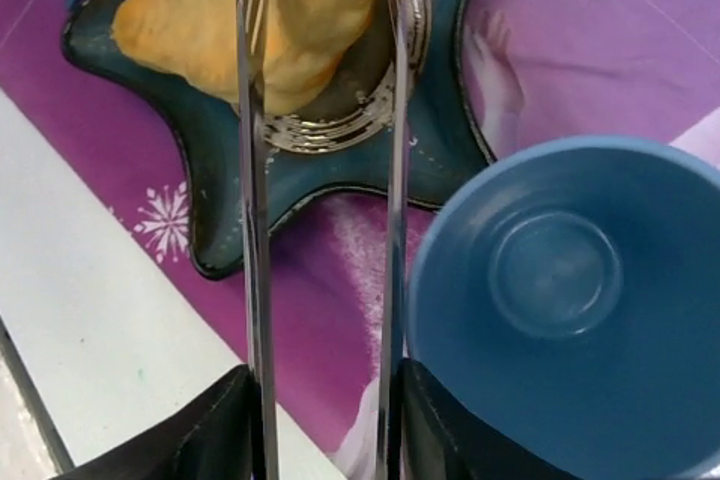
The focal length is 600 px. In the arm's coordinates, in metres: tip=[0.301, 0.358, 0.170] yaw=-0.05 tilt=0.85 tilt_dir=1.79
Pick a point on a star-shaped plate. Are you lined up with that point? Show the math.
Star-shaped plate: at (212, 184)
Going straight down, the gripper lands at: (422, 318)
Error right in the picture ~ -0.091 m
Error up in the picture ~ 0.063 m
Picture right, in the arm's axes = (cos(yaw), sin(yaw)) = (cos(-0.05), sin(-0.05)) = (0.999, -0.050)
Picture up, in the arm's axes = (-sin(yaw), cos(yaw)) = (0.050, 0.999)
Move = error right * picture right + error up * picture up = -0.091 * (0.999, -0.050) + 0.063 * (0.050, 0.999) = (-0.088, 0.067) m
Target = tip + move = (0.301, 0.358) + (-0.088, 0.067) = (0.213, 0.425) m
Length of the move = sqrt((-0.088)**2 + 0.067**2) = 0.111 m
Lined up (within 0.02 m)? 0.111 >= 0.02, so no
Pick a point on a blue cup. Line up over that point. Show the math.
Blue cup: at (603, 306)
Going straight down, the gripper lands at: (422, 318)
Error right in the picture ~ 0.078 m
Error up in the picture ~ 0.007 m
Picture right, in the arm's axes = (cos(yaw), sin(yaw)) = (cos(-0.05), sin(-0.05)) = (0.999, -0.050)
Picture up, in the arm's axes = (-sin(yaw), cos(yaw)) = (0.050, 0.999)
Move = error right * picture right + error up * picture up = 0.078 * (0.999, -0.050) + 0.007 * (0.050, 0.999) = (0.078, 0.003) m
Target = tip + move = (0.301, 0.358) + (0.078, 0.003) = (0.379, 0.361) m
Length of the move = sqrt(0.078**2 + 0.003**2) = 0.078 m
Lined up already (within 0.02 m)? 0.078 >= 0.02, so no
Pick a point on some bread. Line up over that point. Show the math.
Bread: at (304, 3)
Going straight down, the gripper lands at: (422, 318)
Error right in the picture ~ -0.030 m
Error up in the picture ~ 0.120 m
Picture right, in the arm's axes = (cos(yaw), sin(yaw)) = (cos(-0.05), sin(-0.05)) = (0.999, -0.050)
Picture up, in the arm's axes = (-sin(yaw), cos(yaw)) = (0.050, 0.999)
Move = error right * picture right + error up * picture up = -0.030 * (0.999, -0.050) + 0.120 * (0.050, 0.999) = (-0.024, 0.121) m
Target = tip + move = (0.301, 0.358) + (-0.024, 0.121) = (0.277, 0.479) m
Length of the move = sqrt((-0.024)**2 + 0.121**2) = 0.123 m
Lined up already (within 0.02 m)? 0.123 >= 0.02, so no
